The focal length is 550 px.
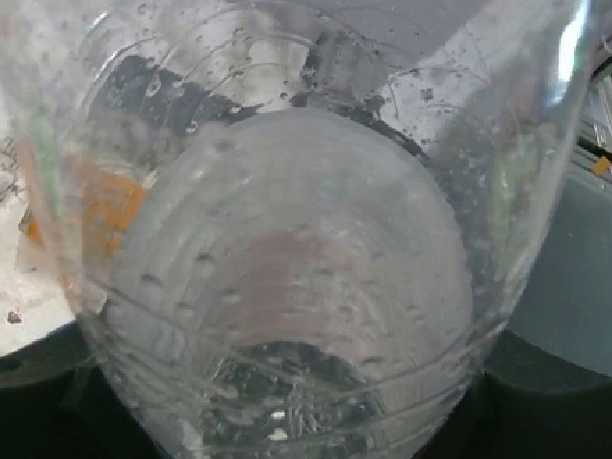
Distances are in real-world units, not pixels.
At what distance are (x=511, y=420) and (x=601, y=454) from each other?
12mm

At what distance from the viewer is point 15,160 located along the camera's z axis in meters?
0.43

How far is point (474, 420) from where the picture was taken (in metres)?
0.07

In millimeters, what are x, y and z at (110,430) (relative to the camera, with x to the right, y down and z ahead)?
(-29, 30, 84)

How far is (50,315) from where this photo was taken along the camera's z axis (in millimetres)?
392

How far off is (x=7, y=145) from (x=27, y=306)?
138 millimetres

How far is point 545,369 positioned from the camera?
0.240ft

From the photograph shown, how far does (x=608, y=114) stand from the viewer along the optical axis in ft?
3.10

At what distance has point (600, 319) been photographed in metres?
0.65

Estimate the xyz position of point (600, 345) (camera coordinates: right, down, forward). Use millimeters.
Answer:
(343, 135, 628)

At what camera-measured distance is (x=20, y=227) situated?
410mm

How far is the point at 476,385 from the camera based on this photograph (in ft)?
0.24

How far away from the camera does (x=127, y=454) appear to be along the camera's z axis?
9.1 cm

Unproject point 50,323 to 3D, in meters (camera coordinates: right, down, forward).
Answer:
(-0.178, 0.065, 0.389)

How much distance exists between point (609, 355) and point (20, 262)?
0.62 m

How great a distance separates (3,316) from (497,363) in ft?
1.25
